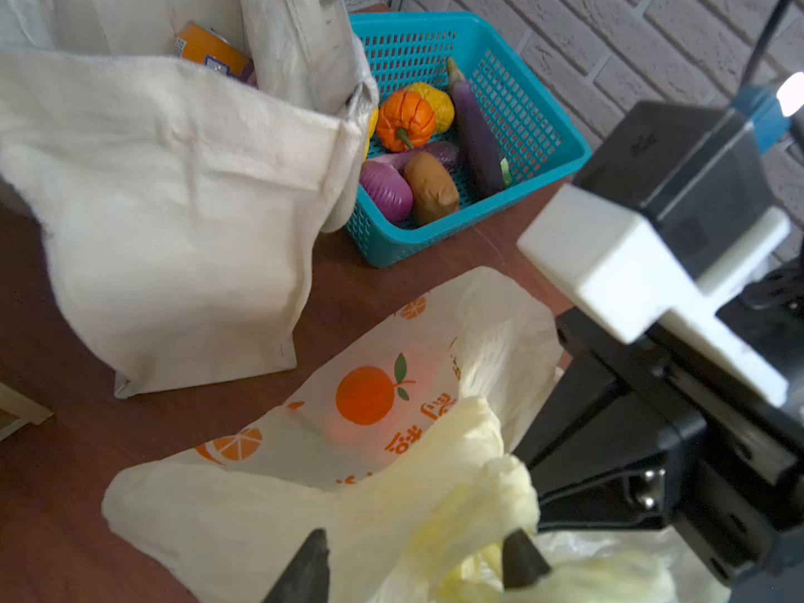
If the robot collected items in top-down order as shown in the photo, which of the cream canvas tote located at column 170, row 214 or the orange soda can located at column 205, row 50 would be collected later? the cream canvas tote
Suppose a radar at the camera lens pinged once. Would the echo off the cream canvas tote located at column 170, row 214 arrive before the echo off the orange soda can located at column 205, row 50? yes
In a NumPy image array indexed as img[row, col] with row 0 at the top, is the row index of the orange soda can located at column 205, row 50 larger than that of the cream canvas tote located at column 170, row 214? no
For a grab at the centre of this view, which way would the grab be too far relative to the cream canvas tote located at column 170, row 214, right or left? right
